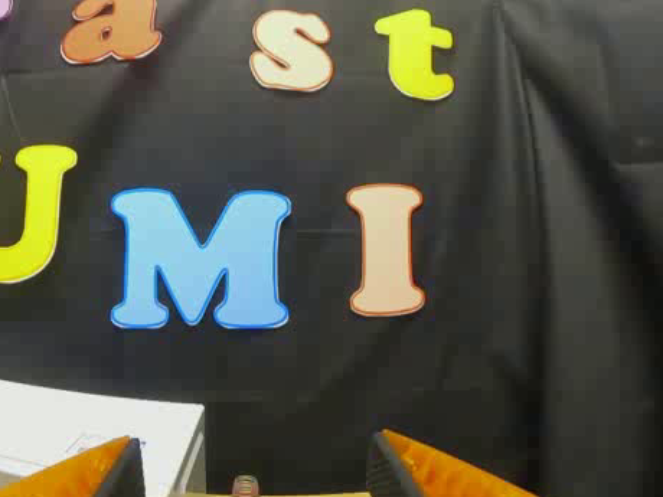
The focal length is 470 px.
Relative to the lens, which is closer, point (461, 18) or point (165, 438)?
point (165, 438)

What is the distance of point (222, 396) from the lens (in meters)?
0.85

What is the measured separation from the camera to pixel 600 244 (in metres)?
0.84

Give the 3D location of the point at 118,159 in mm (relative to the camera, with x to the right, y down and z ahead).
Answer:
(-416, -204, 832)

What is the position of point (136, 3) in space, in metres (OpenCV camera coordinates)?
(-0.421, -0.646, 0.853)

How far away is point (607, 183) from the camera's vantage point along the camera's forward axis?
0.83 meters

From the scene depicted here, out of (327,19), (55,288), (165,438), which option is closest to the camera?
(165,438)

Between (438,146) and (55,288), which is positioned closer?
(55,288)

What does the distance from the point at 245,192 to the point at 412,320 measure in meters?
0.45

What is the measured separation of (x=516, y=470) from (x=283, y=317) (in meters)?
0.73

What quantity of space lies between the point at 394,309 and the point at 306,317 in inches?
7.17

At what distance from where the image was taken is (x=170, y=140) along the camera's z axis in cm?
85.9

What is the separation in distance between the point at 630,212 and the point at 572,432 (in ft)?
1.65

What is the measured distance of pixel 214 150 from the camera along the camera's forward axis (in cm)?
88.1

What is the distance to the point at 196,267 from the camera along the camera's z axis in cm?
85.9

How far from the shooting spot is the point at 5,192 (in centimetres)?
76.1

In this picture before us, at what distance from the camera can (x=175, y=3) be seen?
877 millimetres

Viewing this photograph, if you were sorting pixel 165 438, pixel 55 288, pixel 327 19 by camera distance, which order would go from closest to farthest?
pixel 165 438
pixel 55 288
pixel 327 19

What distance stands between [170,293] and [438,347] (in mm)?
565

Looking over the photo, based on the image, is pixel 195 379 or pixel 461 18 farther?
pixel 461 18

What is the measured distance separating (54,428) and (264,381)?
45.2 centimetres

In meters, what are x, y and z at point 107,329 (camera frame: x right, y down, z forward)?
(-0.429, 0.180, 0.807)

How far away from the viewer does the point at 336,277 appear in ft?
3.01
